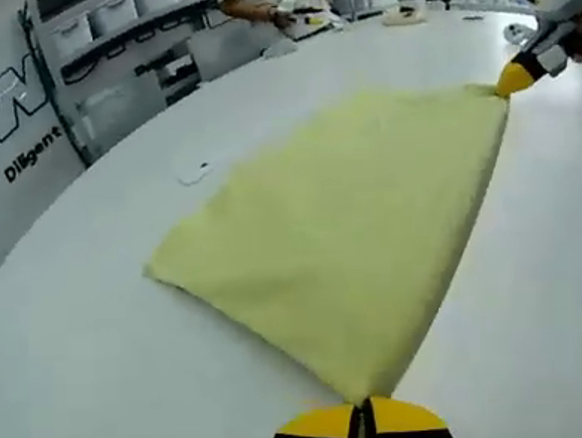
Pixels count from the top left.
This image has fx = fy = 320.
Prompt: What distance separates the spot at pixel (164,126) from the camera?
A. 36 cm
B. 19 cm
C. 127 cm
D. 68 cm
Response: D

Prompt: Report the depth value at the spot at pixel (543,361).
A. 6 cm
B. 15 cm
C. 9 cm
Response: C

Prompt: Which is farther out, the spot at pixel (360,41) or the spot at pixel (138,366)?
A. the spot at pixel (360,41)
B. the spot at pixel (138,366)
Response: A

Prompt: Does the gap between the lens and the spot at pixel (311,277) exceed 10 cm?
A. No
B. Yes
Response: B

Prompt: Let me know the depth of the spot at pixel (549,199).
A. 8 cm
B. 32 cm
C. 16 cm
Response: C

Prompt: Along the viewing direction, how far away is the spot at pixel (367,262)?
A. 17 cm
B. 75 cm
C. 35 cm
Response: A

Prompt: Judging from the image, how far is the spot at pixel (360,41) from the spot at pixel (138,366)?
A. 93 cm
B. 192 cm
C. 397 cm
D. 45 cm
Response: A

